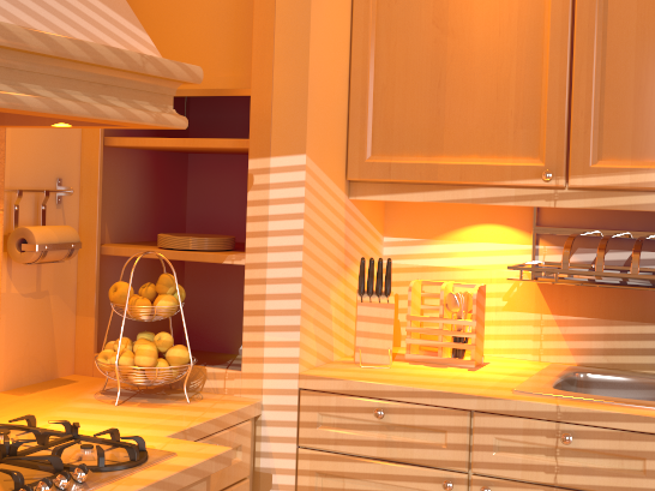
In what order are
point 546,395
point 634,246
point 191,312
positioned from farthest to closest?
point 191,312, point 634,246, point 546,395

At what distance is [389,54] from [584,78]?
1.73 feet

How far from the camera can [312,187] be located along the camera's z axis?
275cm

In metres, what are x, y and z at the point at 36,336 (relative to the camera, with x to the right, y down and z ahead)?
(-0.78, 0.25, 2.84)

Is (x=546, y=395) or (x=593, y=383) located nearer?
(x=546, y=395)

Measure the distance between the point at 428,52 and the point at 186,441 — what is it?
4.04ft

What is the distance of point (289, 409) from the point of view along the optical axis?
2745 millimetres

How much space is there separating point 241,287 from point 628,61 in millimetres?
1427

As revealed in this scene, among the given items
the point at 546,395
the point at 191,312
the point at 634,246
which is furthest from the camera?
the point at 191,312

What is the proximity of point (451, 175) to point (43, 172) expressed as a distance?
1.09 metres

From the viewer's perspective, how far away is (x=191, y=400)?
2726mm

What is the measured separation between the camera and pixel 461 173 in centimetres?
282

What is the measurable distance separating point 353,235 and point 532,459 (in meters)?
0.83

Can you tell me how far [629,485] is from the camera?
2.43 metres

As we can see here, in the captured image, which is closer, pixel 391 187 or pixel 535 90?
pixel 535 90

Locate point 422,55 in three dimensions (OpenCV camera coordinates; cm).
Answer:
(26, -51, 286)

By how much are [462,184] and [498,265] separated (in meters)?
0.38

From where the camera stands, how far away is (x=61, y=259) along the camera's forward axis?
277 cm

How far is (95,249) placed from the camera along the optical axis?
2964 millimetres

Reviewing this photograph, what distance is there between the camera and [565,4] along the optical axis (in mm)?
2698

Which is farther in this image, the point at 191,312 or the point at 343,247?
the point at 191,312

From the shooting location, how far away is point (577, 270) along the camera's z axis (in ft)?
9.02

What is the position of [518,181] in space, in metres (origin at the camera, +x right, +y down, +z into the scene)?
(0.49, -0.16, 2.76)
